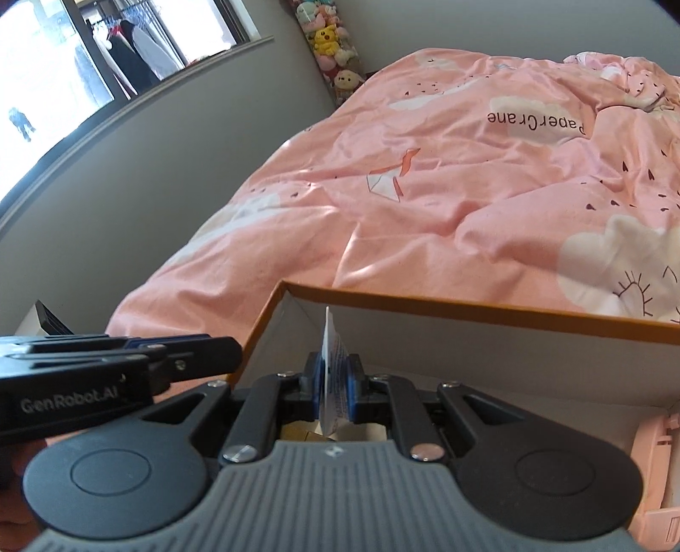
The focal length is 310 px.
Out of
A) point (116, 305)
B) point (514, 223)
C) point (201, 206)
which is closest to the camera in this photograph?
point (514, 223)

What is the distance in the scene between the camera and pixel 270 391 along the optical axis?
82 mm

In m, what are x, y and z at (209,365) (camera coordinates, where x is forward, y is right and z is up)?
(0.139, -0.059, -0.038)

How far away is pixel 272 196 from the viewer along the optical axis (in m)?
0.431

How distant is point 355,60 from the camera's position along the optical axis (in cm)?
169.6

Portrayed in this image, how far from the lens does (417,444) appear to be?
5.8cm

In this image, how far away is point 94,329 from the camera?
1.055m

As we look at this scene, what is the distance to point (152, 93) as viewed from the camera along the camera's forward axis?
1.069 m

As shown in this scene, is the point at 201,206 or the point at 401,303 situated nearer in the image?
the point at 401,303

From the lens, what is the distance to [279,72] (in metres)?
1.566

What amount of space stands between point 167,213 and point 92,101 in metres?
0.746

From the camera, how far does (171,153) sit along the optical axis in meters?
1.221

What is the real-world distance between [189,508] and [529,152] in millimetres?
518

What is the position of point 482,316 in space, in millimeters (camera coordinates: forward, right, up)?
(140, 70, -15)

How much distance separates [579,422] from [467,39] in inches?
77.72

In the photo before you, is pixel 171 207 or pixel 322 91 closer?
pixel 171 207

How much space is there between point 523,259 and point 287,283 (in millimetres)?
201

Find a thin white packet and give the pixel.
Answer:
(330, 340)
